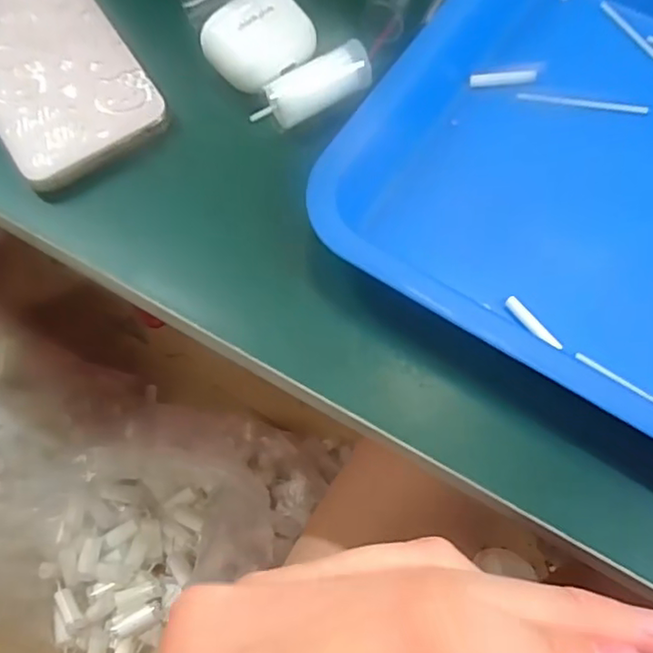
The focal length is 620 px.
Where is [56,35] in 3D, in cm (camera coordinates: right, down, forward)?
(-13.2, -13.7, 34.4)

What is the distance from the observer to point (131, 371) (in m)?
1.005

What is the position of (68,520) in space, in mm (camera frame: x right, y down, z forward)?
(-297, 231, 695)

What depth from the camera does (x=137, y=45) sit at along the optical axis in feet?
1.114

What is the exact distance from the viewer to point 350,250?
258 millimetres

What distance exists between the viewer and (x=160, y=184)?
32.7cm

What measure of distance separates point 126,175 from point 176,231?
1.46 inches

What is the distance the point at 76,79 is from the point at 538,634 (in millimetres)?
326

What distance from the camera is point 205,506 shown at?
697 millimetres

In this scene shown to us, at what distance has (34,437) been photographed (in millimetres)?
694

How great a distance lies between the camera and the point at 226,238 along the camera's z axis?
31.5 cm

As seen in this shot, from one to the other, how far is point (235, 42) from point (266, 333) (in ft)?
0.440

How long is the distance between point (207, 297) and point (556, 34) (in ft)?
0.701

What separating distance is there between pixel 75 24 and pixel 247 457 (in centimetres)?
54.1

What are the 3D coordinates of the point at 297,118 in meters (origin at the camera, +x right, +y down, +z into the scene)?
(-0.013, -0.093, 0.317)

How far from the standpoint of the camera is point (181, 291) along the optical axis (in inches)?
12.25

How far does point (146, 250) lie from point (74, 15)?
4.97 inches

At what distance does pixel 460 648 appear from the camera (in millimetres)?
91
